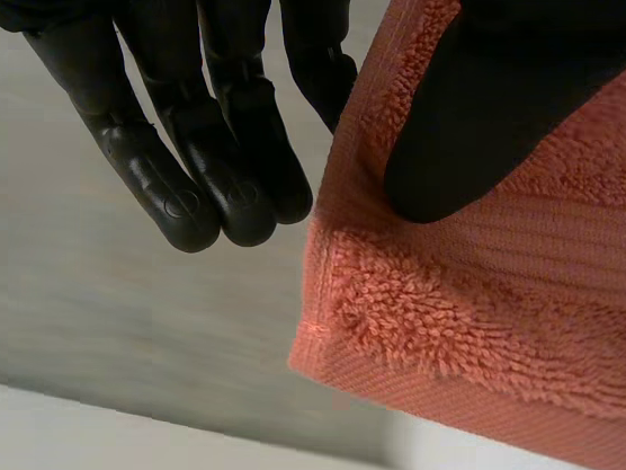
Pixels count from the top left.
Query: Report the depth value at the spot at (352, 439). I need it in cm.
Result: 59.8
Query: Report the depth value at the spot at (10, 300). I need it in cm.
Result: 53.1
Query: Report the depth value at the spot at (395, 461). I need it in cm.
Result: 60.2
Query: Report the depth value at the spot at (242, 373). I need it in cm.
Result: 57.7
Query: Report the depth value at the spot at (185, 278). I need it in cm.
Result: 55.9
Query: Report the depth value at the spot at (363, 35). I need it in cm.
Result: 58.2
